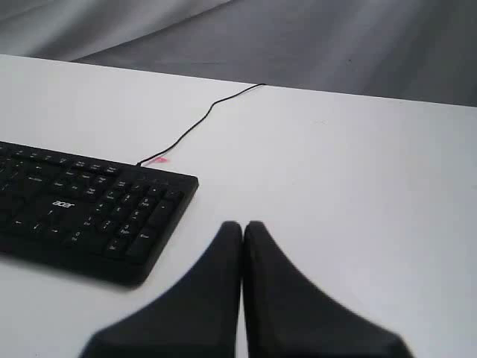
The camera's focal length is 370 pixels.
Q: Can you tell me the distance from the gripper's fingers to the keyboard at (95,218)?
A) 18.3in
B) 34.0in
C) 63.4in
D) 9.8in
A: D
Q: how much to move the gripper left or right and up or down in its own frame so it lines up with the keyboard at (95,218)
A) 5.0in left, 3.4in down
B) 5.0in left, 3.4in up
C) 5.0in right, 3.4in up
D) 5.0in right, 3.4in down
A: A
